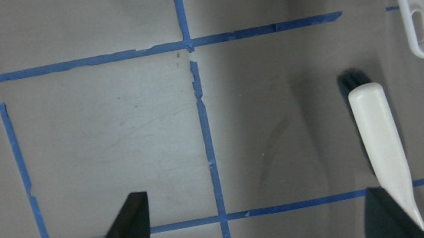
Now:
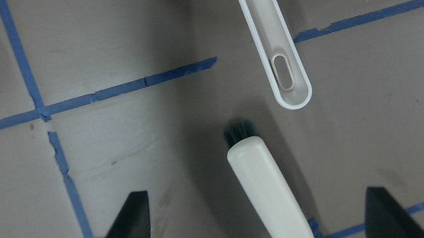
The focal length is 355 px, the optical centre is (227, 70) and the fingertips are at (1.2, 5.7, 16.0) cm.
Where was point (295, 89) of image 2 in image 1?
out of view
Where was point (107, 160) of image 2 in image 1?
[234, 91]
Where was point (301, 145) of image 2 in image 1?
[404, 99]
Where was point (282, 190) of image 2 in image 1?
[391, 132]
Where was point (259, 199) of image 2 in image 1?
[369, 137]
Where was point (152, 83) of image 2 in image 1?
[282, 28]
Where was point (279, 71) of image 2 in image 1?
[415, 24]
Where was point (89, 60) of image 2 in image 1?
[232, 2]
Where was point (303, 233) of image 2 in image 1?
[402, 171]
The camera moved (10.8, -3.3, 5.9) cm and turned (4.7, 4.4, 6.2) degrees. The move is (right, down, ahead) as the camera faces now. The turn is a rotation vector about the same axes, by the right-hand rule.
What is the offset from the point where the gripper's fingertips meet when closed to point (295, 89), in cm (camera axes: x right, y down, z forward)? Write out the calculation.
Match in image 1: out of view, so can't triangulate
Depth by eye ≈ 30.1 cm
Right of the camera = (x - centre x) * depth / focal length = (295 - 227) * 30.1 / 355 = 5.8 cm
Down from the camera = (y - centre y) * depth / focal length = (89 - 70) * 30.1 / 355 = 1.6 cm
Offset = (right, down, depth) - fingertips = (5.8, 1.6, 30.1) - (1.2, 5.7, 16.0) = (4.6, -4.1, 14.1) cm
Between the fingers? no
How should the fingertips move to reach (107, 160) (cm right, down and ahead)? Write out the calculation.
Match in image 1: (234, 91)
Lens distortion: small
Corrected for the turn = (234, 91) rotated by (-4.7, -4.4, -6.2) degrees = (211, 121)
Parallax in x = 211 - 107 = 104 px
Pixels from centre = 211 - 227 = -16 px
Depth = (focal length * move right - pixels from centre * move ahead) / parallax = (355 * 10.8 - (-16) * 5.9) / 104 = (3834 - (-94.4)) / 104 = 3928.4 / 104 = 37.8 cm
Right of the camera = (x - centre x) * depth / focal length = (107 - 227) * 37.8 / 355 = -12.8 cm
Down from the camera = (y - centre y) * depth / focal length = (160 - 70) * 37.8 / 355 = 9.6 cm
Offset = (right, down, depth) - fingertips = (-12.8, 9.6, 37.8) - (1.2, 5.7, 16.0) = (-14.0, 3.9, 21.8) cm
Between the fingers? no
